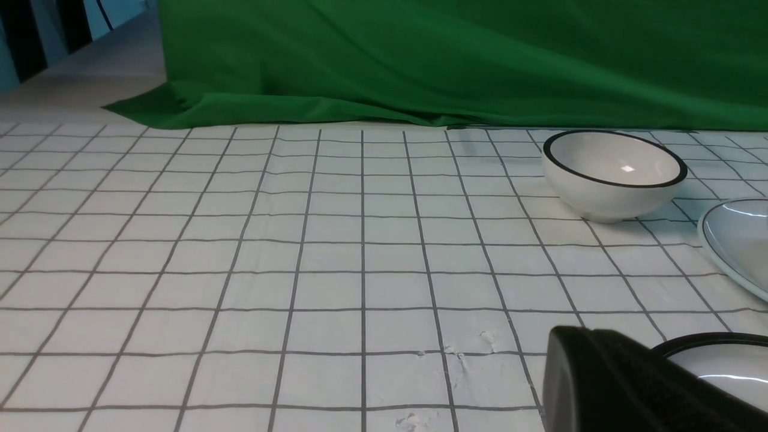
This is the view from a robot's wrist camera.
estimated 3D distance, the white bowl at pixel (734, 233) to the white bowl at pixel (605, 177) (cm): 11
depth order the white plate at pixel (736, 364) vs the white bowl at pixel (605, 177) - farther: white bowl
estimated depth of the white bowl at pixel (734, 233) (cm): 44
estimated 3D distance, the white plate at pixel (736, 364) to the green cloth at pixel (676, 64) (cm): 43
